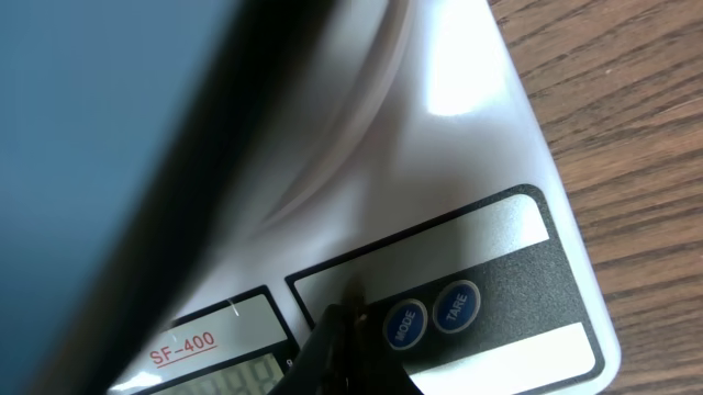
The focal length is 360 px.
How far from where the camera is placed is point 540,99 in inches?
3.97

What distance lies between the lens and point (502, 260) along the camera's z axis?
88 millimetres

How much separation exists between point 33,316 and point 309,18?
0.373 feet

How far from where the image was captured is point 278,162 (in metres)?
0.09

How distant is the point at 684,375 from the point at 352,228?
4.13 inches

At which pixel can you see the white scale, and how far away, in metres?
(472, 144), 0.084 metres

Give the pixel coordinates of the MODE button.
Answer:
(405, 323)

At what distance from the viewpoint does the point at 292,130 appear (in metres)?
0.09

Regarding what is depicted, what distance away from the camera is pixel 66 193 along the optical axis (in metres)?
0.10

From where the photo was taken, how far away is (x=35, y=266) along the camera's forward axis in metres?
0.10

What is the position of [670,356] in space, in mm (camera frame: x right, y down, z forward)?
(91, 45, 102)

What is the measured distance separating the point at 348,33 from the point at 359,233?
49 mm

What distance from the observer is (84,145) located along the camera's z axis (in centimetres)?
9.8

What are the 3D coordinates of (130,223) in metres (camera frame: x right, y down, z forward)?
(-0.062, 0.007, 0.099)

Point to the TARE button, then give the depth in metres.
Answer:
[456, 305], 0.092 metres

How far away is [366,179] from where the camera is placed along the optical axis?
0.09m

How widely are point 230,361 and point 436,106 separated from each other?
91mm
